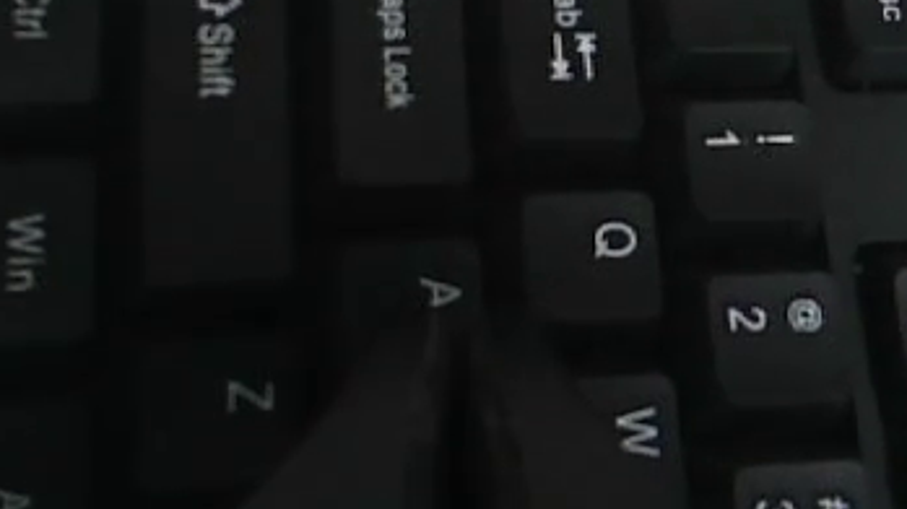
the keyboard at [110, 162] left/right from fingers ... 3.4 centimetres left
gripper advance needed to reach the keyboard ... 1.8 centimetres
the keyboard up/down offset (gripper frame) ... 2.4 centimetres up
